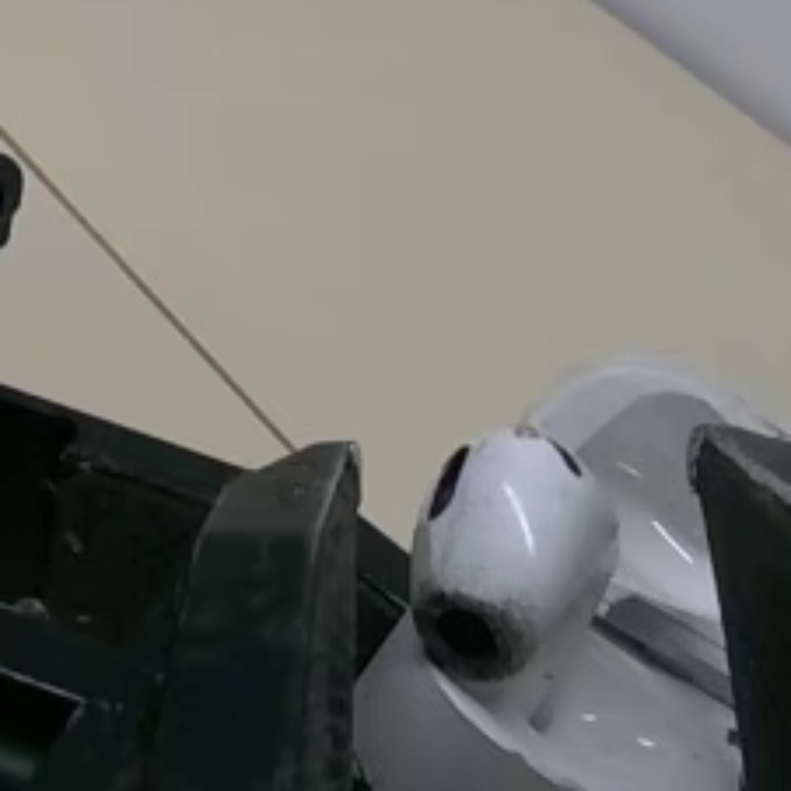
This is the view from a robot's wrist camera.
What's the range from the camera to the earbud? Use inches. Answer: 3.9
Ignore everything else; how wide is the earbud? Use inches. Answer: 0.6
